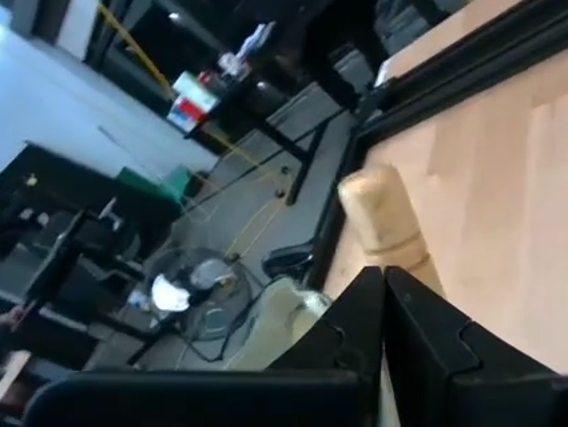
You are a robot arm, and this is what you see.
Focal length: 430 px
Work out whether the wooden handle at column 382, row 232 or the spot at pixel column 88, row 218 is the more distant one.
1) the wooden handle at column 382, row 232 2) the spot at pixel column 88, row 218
2) the spot at pixel column 88, row 218

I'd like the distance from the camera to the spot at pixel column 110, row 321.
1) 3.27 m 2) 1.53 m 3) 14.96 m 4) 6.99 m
1) 3.27 m

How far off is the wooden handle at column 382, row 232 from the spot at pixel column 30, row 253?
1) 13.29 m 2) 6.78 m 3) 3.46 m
3) 3.46 m

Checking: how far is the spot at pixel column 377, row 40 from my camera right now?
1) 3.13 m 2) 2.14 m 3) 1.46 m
2) 2.14 m

